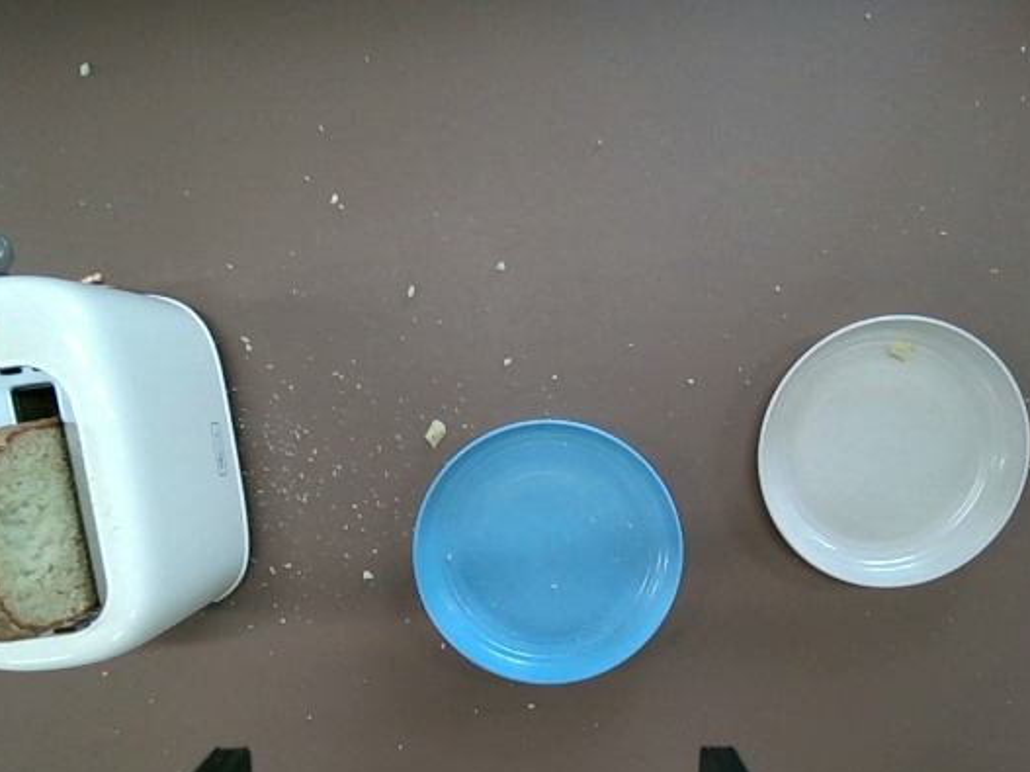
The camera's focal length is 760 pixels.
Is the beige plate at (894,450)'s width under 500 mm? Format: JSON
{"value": true}
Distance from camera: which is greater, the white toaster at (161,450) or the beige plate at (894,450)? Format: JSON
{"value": "beige plate"}
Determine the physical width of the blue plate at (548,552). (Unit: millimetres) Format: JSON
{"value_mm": 199}
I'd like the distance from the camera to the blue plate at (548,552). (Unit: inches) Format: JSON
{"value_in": 22.5}
